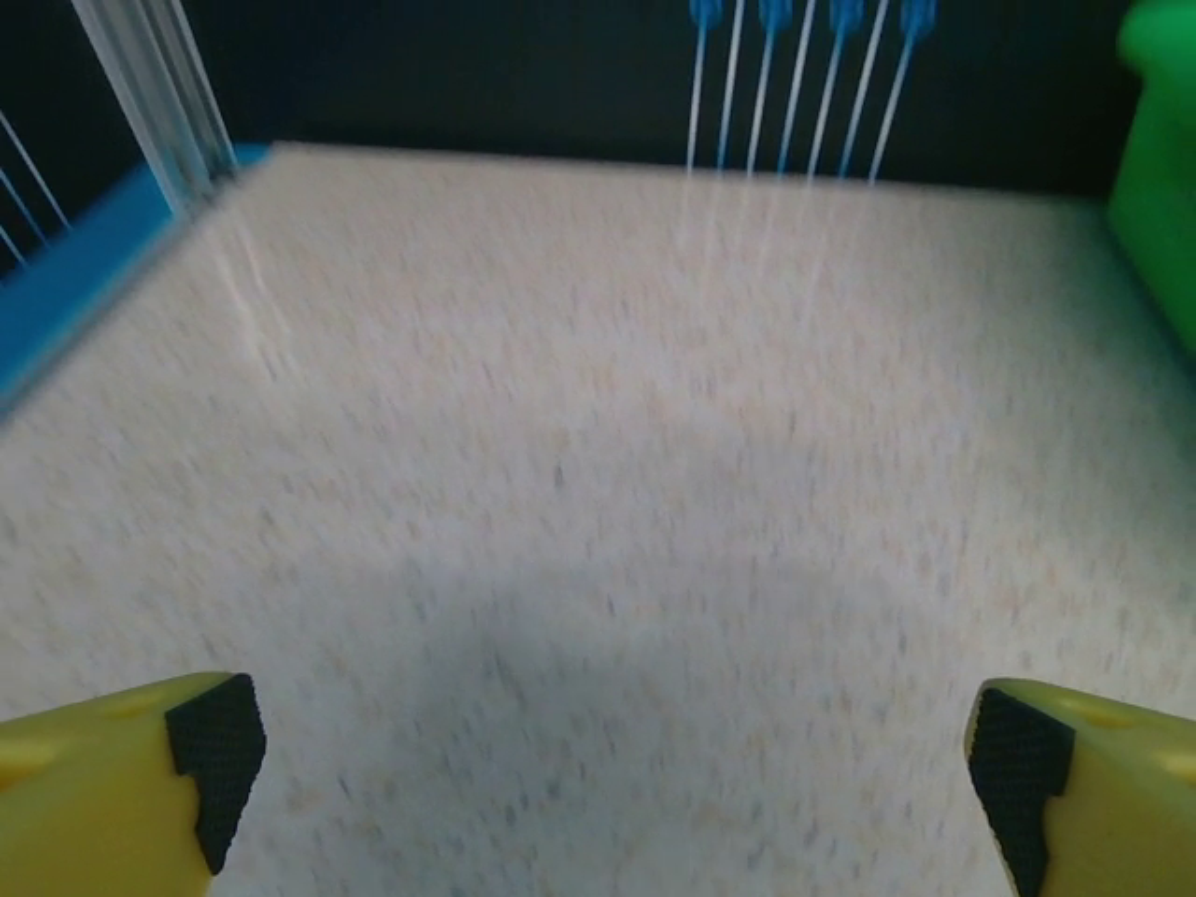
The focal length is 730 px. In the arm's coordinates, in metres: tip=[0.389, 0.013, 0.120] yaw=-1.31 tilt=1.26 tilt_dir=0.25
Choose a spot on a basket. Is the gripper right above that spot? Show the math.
Basket: at (1163, 157)
Going straight down, the gripper lands: below the picture
Offset right in the picture ≈ 0.249 m
Offset up in the picture ≈ 0.285 m
Picture right, in the arm's axes = (cos(yaw), sin(yaw)) = (cos(-1.31), sin(-1.31)) = (0.258, -0.966)
Picture up, in the arm's axes = (-sin(yaw), cos(yaw)) = (0.966, 0.258)
Move = offset right × picture right + offset up × picture up = 0.249 × (0.258, -0.966) + 0.285 × (0.966, 0.258) = (0.340, -0.167) m
Goal = tip + move = (0.389, 0.013) + (0.340, -0.167) = (0.729, -0.154) m
Length of the move = √(0.340² + (-0.167)²) = 0.379 m
Lined up (within 0.02 m)? 0.379 ≥ 0.02, so no
